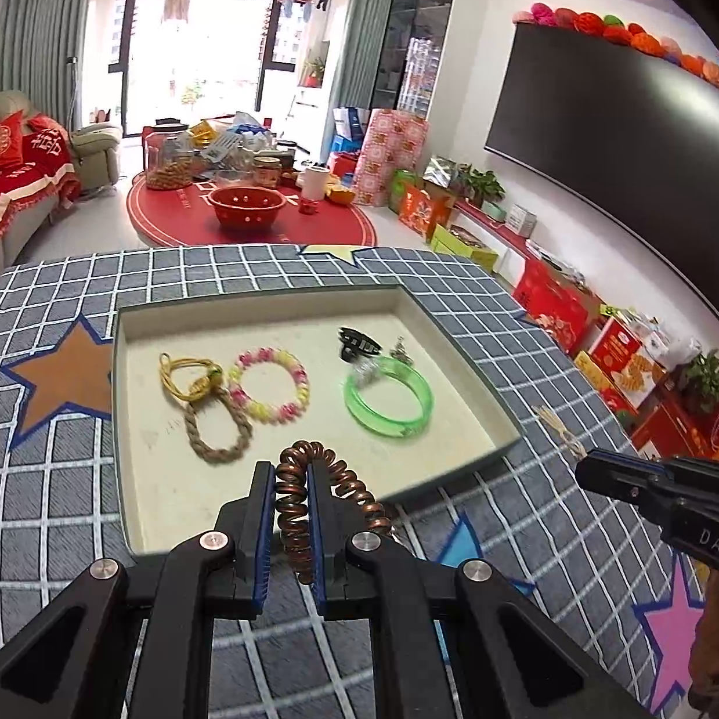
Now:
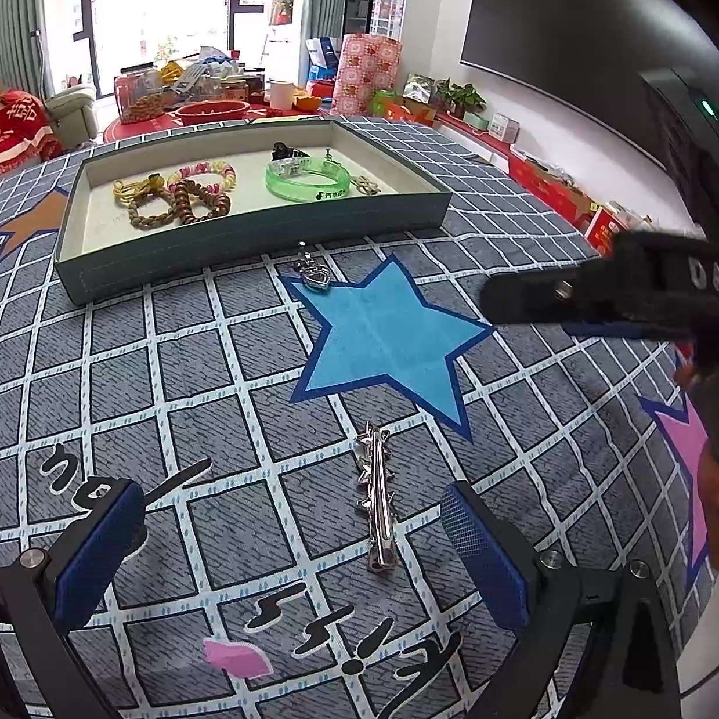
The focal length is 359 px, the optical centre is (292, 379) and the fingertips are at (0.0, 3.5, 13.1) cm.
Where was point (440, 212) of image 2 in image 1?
[510, 450]
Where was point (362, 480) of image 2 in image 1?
out of view
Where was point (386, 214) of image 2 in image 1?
[469, 465]
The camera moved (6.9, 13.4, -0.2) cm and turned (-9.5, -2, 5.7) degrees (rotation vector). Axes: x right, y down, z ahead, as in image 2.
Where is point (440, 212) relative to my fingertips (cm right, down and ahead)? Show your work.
Same point in image 1: (510, 450)
Lens distortion: too large to triangulate
Depth ≈ 25.1 cm
Right of the camera ≈ 12.0 cm
Down from the camera ≈ -13.6 cm
Offset = (right, down, depth) - fingertips = (12.0, -13.6, 25.1) - (0.0, 3.5, 13.1) = (12.0, -17.1, 12.0) cm
Would the fingertips close on that exact spot? no
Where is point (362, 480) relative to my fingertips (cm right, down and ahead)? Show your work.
Same point in image 1: out of view, so can't triangulate
Depth ≈ 13.9 cm
Right of the camera ≈ 2.8 cm
Down from the camera ≈ 4.1 cm
Offset = (right, down, depth) - fingertips = (2.8, 4.1, 13.9) - (0.0, 3.5, 13.1) = (2.8, 0.6, 0.8) cm
Would the fingertips close on that exact spot? maybe
